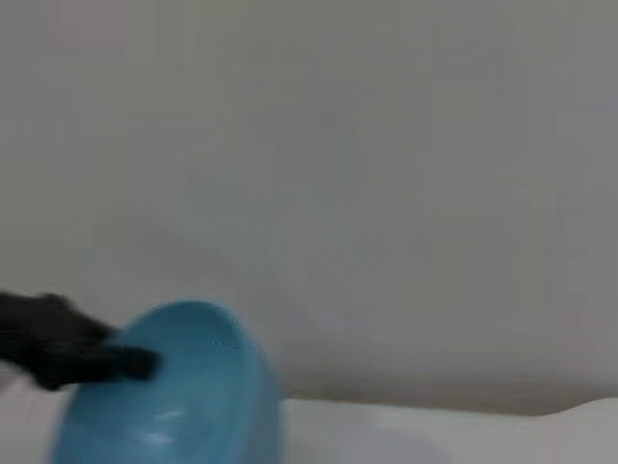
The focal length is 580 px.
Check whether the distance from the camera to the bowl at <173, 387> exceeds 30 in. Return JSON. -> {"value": false}
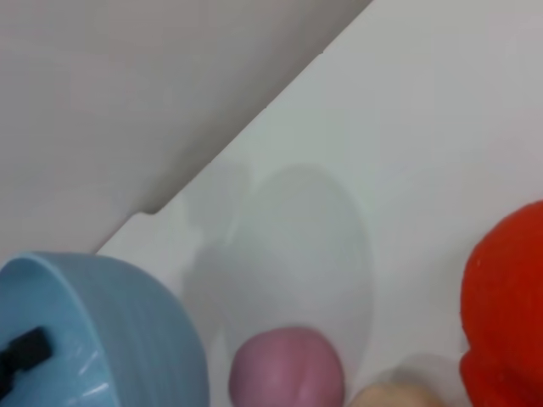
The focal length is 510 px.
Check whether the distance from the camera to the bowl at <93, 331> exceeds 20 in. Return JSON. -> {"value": false}
